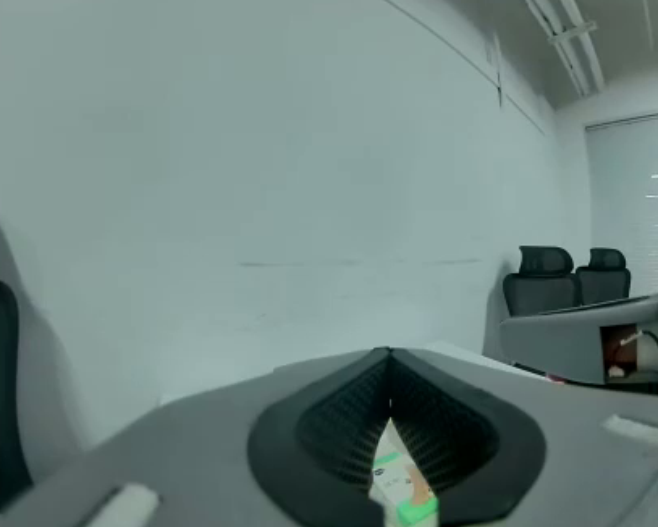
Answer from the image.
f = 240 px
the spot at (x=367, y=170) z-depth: 74 centimetres
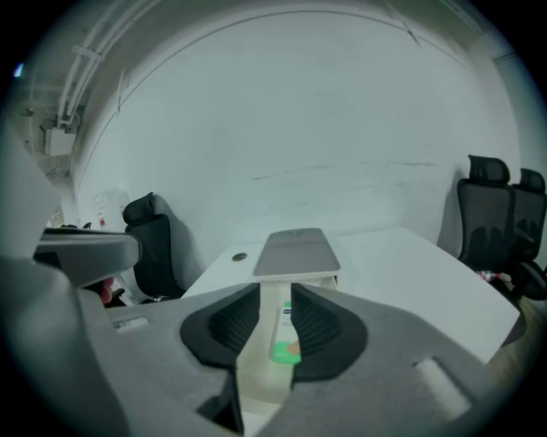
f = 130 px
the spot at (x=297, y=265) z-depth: 29 centimetres
